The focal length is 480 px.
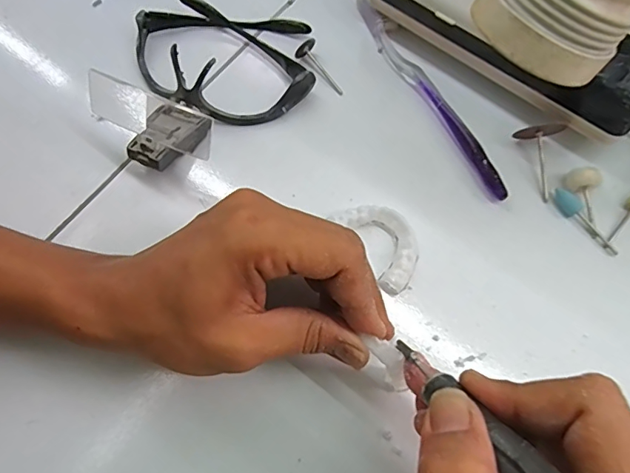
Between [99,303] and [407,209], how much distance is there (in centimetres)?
18.8

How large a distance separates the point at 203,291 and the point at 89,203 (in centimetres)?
14.9

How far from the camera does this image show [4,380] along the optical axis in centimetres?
26.5

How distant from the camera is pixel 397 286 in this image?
28.2 centimetres

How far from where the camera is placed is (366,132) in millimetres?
330

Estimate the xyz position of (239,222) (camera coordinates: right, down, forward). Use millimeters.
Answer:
(-33, -6, 206)

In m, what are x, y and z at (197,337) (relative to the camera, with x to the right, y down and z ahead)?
(-0.053, 0.045, 0.211)

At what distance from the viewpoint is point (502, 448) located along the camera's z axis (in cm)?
16.2

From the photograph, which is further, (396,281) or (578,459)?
(396,281)

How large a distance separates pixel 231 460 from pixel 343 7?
32.9cm

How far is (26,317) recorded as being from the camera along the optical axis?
0.228 metres

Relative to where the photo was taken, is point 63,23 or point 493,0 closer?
point 493,0

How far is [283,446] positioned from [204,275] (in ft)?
0.364

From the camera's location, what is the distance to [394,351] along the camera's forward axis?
234 mm

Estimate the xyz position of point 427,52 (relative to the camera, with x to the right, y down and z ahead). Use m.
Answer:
(0.081, -0.134, 0.361)

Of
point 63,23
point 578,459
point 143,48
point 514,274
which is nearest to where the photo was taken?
point 578,459

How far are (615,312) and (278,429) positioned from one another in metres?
0.203

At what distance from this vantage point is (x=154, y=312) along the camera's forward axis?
0.212 m

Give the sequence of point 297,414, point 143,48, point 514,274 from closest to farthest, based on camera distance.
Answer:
point 297,414
point 514,274
point 143,48

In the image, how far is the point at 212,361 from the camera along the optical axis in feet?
0.710

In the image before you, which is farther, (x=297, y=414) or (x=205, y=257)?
(x=297, y=414)

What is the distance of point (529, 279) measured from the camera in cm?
29.4

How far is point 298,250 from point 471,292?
0.432 ft
